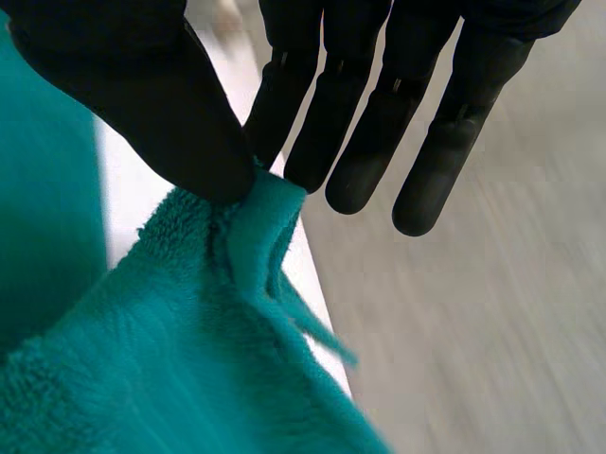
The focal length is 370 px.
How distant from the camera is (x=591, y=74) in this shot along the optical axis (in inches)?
22.24

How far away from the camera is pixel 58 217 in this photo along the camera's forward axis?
0.253 metres

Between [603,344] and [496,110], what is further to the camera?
[496,110]

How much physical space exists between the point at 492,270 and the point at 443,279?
0.246 feet

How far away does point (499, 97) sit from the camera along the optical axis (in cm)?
61.2

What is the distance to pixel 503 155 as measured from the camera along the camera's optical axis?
1.963 feet

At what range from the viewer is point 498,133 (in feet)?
1.986

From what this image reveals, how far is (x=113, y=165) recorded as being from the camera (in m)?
0.317

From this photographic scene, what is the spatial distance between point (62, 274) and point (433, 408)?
569mm

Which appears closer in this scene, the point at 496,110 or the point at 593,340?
the point at 593,340

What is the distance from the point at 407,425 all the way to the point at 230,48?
0.744 m

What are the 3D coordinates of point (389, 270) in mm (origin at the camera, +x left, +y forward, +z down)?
(-155, 645, 81)

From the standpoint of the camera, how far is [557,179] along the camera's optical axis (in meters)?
0.564

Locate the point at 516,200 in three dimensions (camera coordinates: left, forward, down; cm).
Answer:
(-34.1, 58.2, -3.8)

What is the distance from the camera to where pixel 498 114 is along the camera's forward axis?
60.9 centimetres

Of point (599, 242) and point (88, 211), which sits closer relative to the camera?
point (88, 211)

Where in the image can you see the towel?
(171,359)

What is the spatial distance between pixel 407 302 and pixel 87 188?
51.1cm
